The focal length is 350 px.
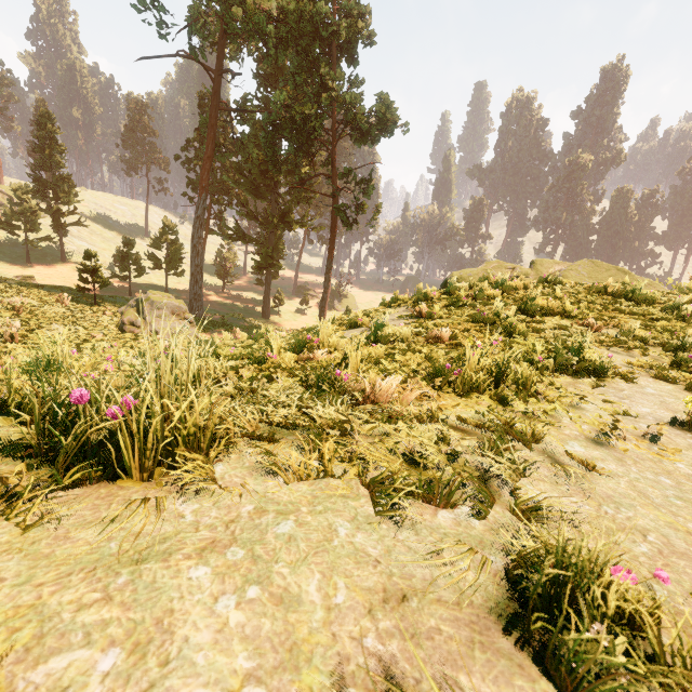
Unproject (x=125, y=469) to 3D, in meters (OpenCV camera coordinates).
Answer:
(-0.76, 0.43, 1.19)

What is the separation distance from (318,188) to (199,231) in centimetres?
3869

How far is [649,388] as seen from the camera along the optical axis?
12.5ft

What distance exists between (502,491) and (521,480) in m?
0.18

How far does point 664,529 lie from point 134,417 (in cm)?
198

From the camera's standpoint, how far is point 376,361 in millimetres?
3779

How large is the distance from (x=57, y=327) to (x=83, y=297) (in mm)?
10925

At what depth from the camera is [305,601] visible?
735mm

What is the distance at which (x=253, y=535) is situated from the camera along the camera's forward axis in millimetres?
921

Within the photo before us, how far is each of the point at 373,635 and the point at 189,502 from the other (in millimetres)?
633

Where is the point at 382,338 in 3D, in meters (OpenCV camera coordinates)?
(0.51, -0.10, 4.87)

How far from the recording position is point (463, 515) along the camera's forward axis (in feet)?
3.92

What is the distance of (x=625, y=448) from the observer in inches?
84.7

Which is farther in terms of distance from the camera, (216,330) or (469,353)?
(216,330)

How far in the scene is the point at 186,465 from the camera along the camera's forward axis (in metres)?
1.15

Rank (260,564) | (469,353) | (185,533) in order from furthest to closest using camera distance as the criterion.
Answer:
(469,353)
(185,533)
(260,564)

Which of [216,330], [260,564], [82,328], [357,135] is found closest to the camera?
[260,564]

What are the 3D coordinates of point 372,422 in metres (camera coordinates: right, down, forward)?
(0.15, 0.43, 1.97)

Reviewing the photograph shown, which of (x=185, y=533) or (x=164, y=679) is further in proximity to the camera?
(x=185, y=533)

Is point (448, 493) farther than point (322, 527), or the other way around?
point (448, 493)

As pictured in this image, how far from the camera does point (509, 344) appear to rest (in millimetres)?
4812

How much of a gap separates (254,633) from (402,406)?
173 cm

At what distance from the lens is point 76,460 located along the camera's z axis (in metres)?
1.15
